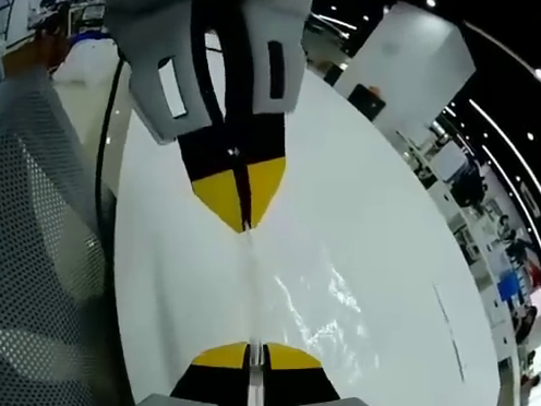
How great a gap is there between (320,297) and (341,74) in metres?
2.765

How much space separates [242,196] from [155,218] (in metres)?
0.135

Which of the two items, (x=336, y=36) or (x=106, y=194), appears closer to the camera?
(x=106, y=194)

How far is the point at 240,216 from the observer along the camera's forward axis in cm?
12.2

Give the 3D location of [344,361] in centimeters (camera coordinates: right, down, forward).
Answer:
(8.5, 17.1, 19.7)

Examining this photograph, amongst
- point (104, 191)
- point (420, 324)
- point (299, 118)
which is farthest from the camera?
point (299, 118)

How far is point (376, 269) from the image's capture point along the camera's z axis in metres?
0.329

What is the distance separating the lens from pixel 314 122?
0.627 metres

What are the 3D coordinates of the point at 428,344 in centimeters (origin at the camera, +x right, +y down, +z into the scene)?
(29.3, 24.3, 27.9)

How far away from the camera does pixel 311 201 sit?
353 millimetres

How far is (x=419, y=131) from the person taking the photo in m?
1.955

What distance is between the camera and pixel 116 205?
199mm

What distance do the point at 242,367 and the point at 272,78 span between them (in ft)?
0.405

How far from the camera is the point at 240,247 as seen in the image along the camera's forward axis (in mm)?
235

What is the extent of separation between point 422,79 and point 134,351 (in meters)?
2.981

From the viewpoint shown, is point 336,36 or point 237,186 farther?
point 336,36

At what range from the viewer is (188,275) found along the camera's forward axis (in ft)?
0.613

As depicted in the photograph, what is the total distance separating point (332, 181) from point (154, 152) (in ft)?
1.044

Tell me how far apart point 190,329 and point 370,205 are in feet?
1.387

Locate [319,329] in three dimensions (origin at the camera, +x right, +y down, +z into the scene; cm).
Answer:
(5.4, 13.2, 21.2)

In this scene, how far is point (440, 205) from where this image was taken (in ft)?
5.725

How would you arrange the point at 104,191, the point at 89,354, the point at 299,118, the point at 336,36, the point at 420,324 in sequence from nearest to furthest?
the point at 89,354
the point at 104,191
the point at 420,324
the point at 299,118
the point at 336,36

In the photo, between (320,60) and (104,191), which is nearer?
(104,191)
